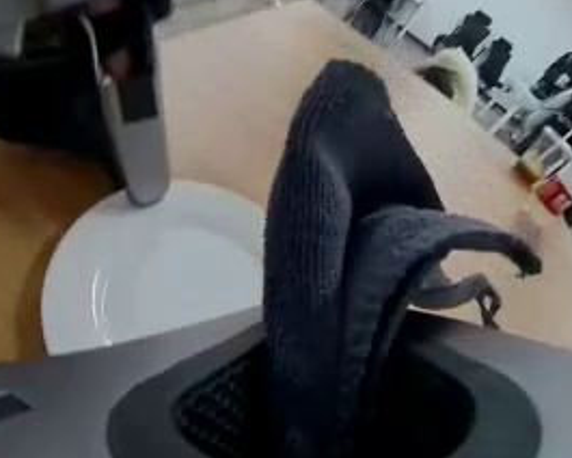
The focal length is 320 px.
Q: How far does the plate at 158,273 lie from the point of view of this shot, in m? Number only.
A: 0.182
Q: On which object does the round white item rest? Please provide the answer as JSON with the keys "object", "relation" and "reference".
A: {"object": "plate", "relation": "on", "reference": "table"}
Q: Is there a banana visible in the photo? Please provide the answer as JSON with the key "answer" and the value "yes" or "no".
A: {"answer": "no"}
Q: How far is the cloth at 337,225 from where the picture was taken, in m? Number only.
A: 0.081
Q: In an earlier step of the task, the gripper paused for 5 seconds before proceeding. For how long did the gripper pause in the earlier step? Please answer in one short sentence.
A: The gripper paused for 5 seconds.
Q: Which is farther out, pixel 275,234 or pixel 456,176?
A: pixel 456,176
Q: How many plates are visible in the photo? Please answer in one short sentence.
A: There is one plate visible.
